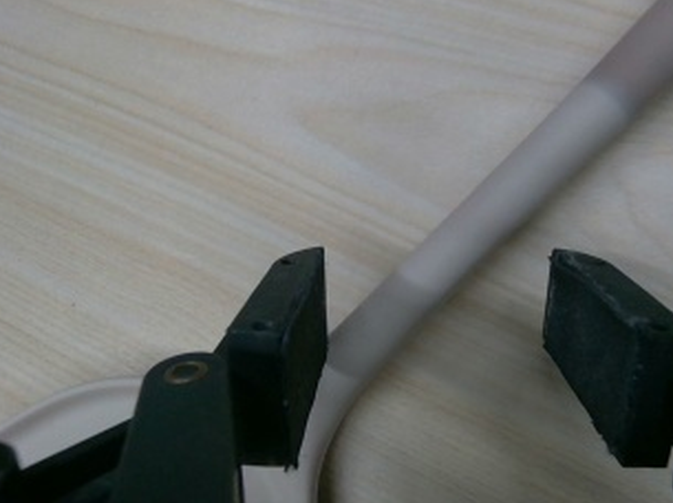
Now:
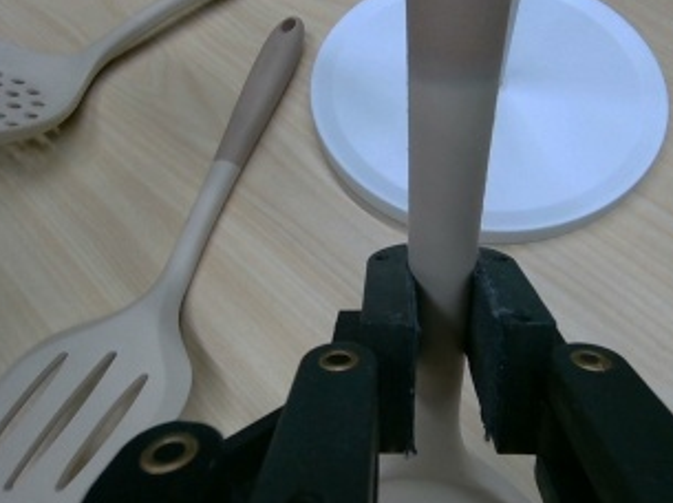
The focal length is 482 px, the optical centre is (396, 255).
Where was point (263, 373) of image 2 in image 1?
out of view
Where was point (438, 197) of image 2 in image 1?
moved
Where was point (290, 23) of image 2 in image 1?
out of view
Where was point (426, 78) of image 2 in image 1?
moved
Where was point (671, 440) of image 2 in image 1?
on the gripper
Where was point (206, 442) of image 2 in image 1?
on the gripper
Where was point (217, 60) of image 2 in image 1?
out of view
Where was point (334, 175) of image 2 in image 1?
out of view
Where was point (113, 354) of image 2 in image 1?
out of view
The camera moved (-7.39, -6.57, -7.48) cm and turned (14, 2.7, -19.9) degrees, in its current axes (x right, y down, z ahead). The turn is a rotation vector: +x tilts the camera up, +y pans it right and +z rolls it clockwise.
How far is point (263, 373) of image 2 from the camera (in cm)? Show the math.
Same point in image 1: out of view, so can't triangulate
Depth by eye ≈ 22.1 cm
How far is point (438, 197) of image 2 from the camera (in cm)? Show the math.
Same point in image 1: it moved, so can't triangulate
Depth by eye ≈ 6.8 cm
